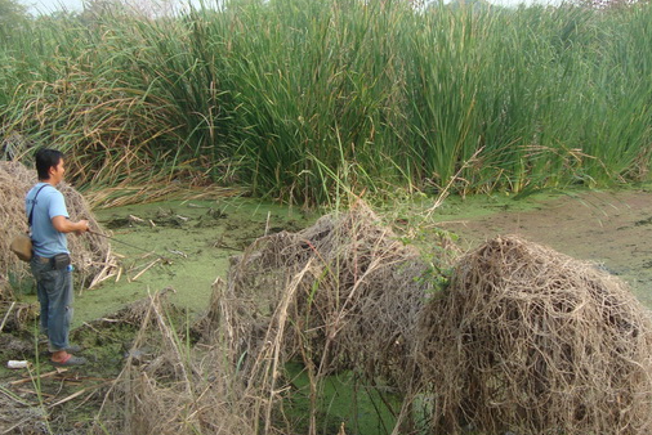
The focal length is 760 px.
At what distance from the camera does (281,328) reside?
249cm

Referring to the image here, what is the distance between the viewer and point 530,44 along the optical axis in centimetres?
736

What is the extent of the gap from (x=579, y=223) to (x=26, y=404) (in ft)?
14.7

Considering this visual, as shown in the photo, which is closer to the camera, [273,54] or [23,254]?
[23,254]

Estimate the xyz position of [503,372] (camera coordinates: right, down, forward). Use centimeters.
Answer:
(55, 48, 233)

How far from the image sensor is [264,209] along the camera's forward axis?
6436 mm

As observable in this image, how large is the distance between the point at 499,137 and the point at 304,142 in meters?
1.82

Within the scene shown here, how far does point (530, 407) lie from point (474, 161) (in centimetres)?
457

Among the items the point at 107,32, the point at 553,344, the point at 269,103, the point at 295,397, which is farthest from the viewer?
the point at 107,32

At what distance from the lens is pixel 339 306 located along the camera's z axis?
2822mm

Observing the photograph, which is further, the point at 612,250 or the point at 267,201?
the point at 267,201

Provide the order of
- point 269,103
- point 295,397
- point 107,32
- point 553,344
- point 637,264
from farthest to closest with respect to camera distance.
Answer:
point 107,32
point 269,103
point 637,264
point 295,397
point 553,344

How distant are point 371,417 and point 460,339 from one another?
0.95 metres

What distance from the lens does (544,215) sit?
6331 millimetres

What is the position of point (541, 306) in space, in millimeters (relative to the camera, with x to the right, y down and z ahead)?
(648, 269, 2255)

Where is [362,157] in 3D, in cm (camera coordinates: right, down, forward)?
(30, -49, 625)

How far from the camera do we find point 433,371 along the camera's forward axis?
8.17 ft

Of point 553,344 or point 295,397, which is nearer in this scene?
point 553,344

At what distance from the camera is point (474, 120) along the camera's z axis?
649cm

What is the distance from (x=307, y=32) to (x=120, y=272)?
8.38 feet

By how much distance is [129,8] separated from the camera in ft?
24.8

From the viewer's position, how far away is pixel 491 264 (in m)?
2.33

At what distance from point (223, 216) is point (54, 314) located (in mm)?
2635
